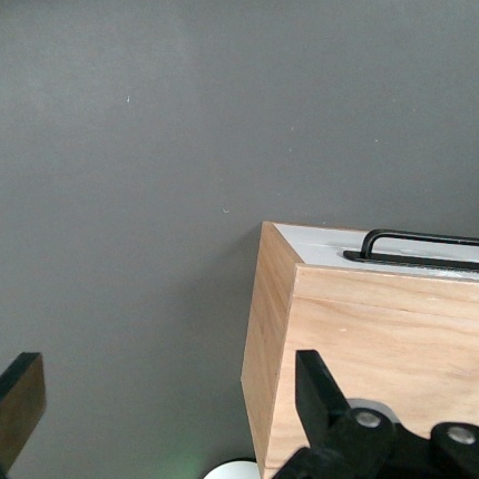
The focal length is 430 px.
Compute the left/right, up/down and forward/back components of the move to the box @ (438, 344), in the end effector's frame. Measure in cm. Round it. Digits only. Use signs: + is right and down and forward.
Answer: +25, +9, +26
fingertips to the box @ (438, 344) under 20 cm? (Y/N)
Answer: N
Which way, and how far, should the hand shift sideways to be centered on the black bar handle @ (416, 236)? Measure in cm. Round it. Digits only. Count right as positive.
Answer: +24
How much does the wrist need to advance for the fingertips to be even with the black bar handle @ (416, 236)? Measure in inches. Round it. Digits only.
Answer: 12
